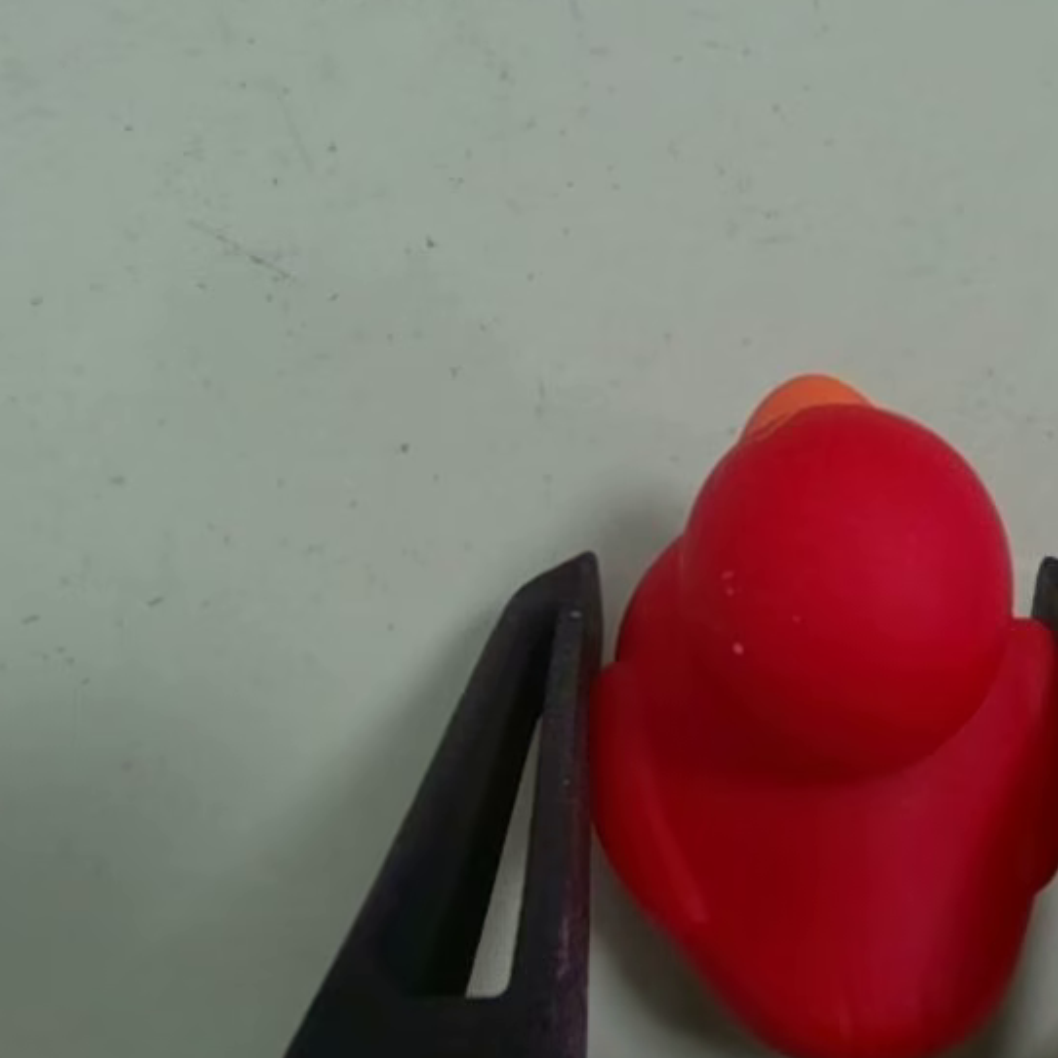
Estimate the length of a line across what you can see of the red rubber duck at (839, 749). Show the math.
Real size ~ 4.7 cm
Opposite edges: (718, 993), (976, 478)
Size in pixels = sqrt((976 - 718)**2 + (993 - 478)**2) = 576 px
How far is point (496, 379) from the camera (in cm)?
13.3
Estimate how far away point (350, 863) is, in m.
0.123
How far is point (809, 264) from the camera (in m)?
0.138
